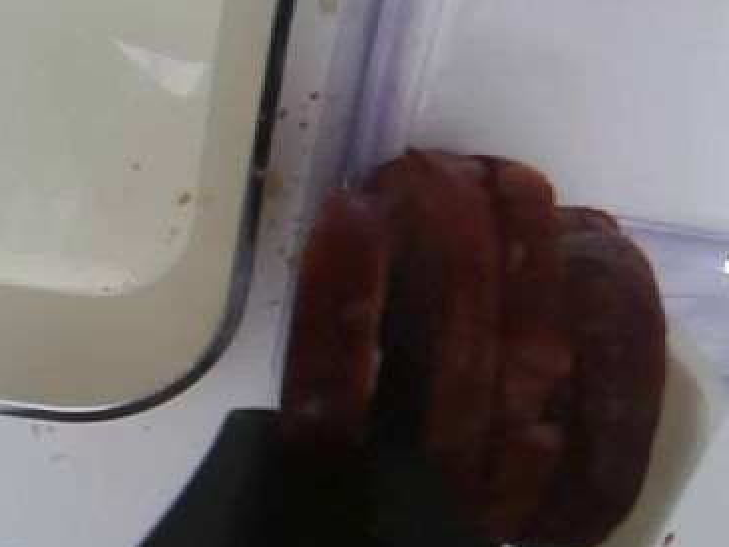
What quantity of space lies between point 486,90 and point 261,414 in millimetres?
77

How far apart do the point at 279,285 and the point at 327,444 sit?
83mm

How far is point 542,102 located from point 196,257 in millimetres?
68

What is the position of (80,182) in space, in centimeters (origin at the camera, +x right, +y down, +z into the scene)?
(-5.1, -1.6, 17.1)

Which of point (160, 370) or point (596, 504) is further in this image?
point (160, 370)

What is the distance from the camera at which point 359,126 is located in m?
0.170

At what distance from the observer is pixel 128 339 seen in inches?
6.87

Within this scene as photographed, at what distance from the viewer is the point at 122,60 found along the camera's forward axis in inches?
6.30

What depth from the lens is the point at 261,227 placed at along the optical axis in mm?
179

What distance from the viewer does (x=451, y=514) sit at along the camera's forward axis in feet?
0.307

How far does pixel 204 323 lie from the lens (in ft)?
0.552

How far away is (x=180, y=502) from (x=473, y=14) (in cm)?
9.9

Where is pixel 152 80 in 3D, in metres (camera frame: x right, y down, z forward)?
(-0.036, -0.033, 0.162)

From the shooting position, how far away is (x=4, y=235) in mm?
175

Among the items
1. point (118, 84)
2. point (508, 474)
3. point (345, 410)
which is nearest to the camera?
point (345, 410)

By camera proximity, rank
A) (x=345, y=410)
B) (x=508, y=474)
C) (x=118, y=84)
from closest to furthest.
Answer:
(x=345, y=410) < (x=508, y=474) < (x=118, y=84)

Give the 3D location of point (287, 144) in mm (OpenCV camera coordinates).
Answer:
(-14, -23, 171)

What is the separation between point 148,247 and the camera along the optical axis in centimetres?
17.8

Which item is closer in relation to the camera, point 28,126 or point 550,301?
point 550,301

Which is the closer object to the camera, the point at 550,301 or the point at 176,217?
the point at 550,301

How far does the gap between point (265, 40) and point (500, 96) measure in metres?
0.042

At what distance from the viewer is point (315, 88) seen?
16.6 centimetres

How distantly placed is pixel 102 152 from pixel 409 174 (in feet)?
0.202
